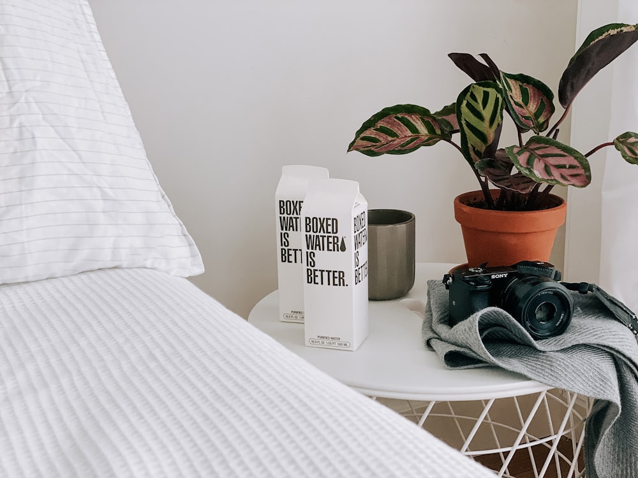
Q: distance between the black camera seen at (513, 295) and the gray ceramic mug seen at (390, 253)? Use a full sentence.
=> The Euclidean distance from the black camera seen at (513, 295) to the gray ceramic mug seen at (390, 253) measures 187 millimetres.
At what distance from the camera does the camera lens seen at (538, 304) appear? Use a full sentence.
=> In this image, the depth of the camera lens seen at (538, 304) is roughly 978 millimetres.
Report the point-to-point distance between the terracotta pot seen at (508, 231) and the round table top seen at (396, 352). Use a full sentence.
=> Between the terracotta pot seen at (508, 231) and the round table top seen at (396, 352), the distance is 207 millimetres.
What's the camera depth reading for the black camera seen at (513, 295)? Use a full sentence.
=> The camera's distance to the black camera seen at (513, 295) comes out to 993 millimetres.
Estimate, in the real 3D scene, the distance from the camera lens seen at (538, 304) to the boxed water carton seen at (335, 264). Use a full sentence.
=> The real-world distance between the camera lens seen at (538, 304) and the boxed water carton seen at (335, 264) is approximately 217 millimetres.
Give me the range from the camera to the boxed water carton seen at (335, 264). Use a full sentence.
=> The boxed water carton seen at (335, 264) appears at a camera distance of 1007 millimetres.
I'd like the distance from the camera to the terracotta pot. Use a full sentence.
=> Along the camera's viewing axis, the terracotta pot is 1096 millimetres out.
How far is the gray ceramic mug from me, looking through this camera? Use a full sentence.
=> In this image, the depth of the gray ceramic mug is roughly 1130 millimetres.
